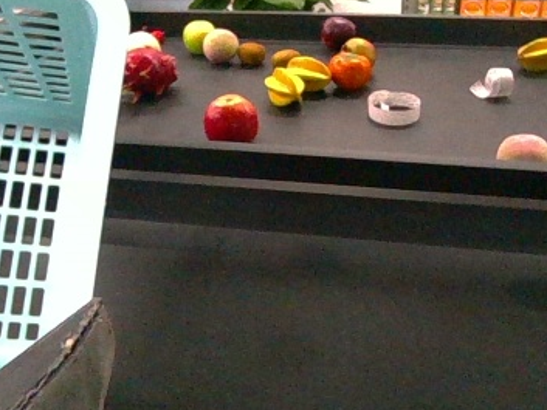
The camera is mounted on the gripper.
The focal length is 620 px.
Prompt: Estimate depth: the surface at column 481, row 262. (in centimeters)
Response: Close to 77.5 centimeters.

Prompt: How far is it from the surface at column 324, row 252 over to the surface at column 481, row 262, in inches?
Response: It's about 7.9 inches.

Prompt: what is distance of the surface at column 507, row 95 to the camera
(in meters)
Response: About 1.193 meters from the camera.

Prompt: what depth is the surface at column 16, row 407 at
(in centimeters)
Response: 7.5 centimeters.

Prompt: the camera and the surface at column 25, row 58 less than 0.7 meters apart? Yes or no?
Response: yes

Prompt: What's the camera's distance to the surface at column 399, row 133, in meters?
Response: Approximately 1.088 meters.

